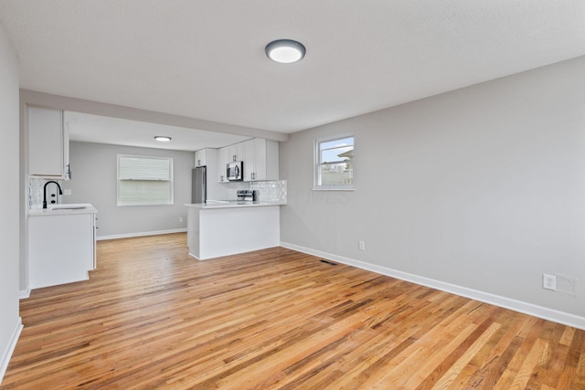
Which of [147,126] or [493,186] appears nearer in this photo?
[493,186]

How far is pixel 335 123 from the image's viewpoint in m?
4.53

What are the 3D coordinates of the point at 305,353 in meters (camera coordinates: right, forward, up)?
(0.10, 2.03, -1.16)

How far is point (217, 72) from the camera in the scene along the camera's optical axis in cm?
267

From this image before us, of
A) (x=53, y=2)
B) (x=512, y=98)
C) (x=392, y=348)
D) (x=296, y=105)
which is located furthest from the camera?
(x=296, y=105)

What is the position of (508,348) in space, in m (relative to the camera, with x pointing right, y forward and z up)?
(1.63, 2.09, -1.16)

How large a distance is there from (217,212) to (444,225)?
3473 millimetres

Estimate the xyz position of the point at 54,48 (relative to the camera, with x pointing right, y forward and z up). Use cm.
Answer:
(-190, 221, 117)

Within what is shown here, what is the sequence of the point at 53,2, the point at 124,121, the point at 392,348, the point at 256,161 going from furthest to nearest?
the point at 256,161
the point at 124,121
the point at 392,348
the point at 53,2

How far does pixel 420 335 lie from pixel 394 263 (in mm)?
1554

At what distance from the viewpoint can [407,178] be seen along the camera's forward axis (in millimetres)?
3598

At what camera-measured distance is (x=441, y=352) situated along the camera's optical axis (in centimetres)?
204

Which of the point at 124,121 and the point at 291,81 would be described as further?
the point at 124,121

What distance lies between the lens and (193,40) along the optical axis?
2.10 metres

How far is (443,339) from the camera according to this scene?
2.21 m

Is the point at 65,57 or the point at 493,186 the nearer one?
the point at 65,57

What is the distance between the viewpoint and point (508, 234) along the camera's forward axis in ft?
9.09

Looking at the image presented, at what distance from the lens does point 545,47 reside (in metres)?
2.20

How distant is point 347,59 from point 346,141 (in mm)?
2102

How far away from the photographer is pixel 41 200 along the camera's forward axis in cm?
514

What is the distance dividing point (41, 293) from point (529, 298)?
519 cm

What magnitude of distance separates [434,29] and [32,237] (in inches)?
183

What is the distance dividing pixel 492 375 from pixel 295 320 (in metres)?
1.47
